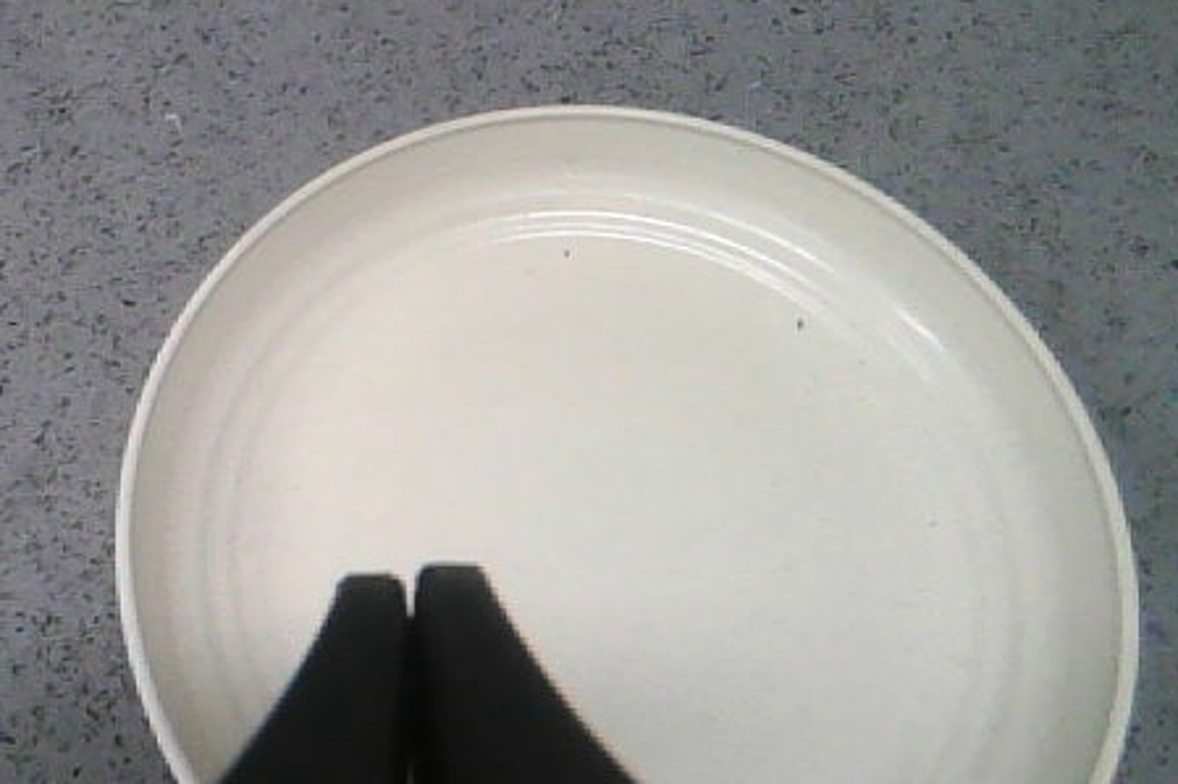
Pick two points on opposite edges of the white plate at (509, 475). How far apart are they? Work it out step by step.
Physical span: about 19.4 cm
Endpoints: (149, 384), (1135, 635)
Span in pixels = sqrt((1135 - 149)^2 + (635 - 384)^2) = 1017 px
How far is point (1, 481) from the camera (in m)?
0.291
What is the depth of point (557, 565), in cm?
27.5
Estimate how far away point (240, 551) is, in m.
0.272
